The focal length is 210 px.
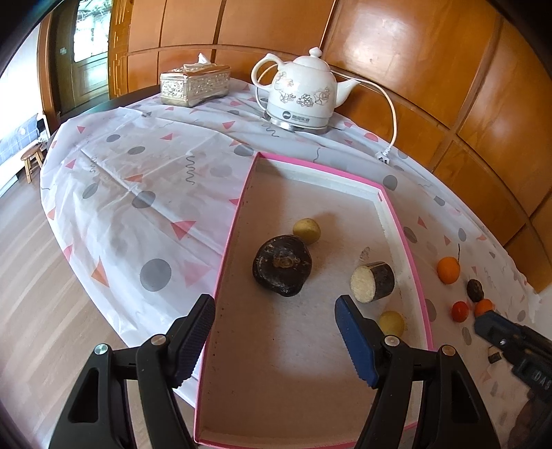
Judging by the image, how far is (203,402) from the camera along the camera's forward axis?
0.11 meters

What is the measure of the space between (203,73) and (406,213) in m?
0.53

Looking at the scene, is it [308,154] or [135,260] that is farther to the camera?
[308,154]

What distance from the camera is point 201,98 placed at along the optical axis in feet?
1.41

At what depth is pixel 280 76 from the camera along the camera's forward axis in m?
0.34

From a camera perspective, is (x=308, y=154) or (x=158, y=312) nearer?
(x=158, y=312)

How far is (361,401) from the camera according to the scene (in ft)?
0.41

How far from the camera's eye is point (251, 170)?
22.9 cm

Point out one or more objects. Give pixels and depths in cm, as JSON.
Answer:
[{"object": "pink-rimmed tray", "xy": [230, 241], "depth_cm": 16.5}, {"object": "silver tissue box", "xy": [195, 84], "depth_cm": 37.9}, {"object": "white kettle", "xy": [304, 99], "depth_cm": 34.6}, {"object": "small yellow fruit", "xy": [306, 231], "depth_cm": 19.9}, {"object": "dark round fruit", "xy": [282, 265], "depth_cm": 16.3}]

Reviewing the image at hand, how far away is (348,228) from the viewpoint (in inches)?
9.50

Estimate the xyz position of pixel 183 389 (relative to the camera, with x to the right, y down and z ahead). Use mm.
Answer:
(-73, 120, 129)

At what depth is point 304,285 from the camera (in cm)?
18.4

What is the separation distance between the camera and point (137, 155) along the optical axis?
0.26 metres

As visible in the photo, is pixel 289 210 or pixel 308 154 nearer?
pixel 289 210

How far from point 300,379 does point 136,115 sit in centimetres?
56.4

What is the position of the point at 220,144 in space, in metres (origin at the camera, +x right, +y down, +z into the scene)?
(-0.085, -0.152, 0.304)

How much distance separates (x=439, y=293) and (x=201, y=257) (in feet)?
0.98

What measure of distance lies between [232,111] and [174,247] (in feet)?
1.25
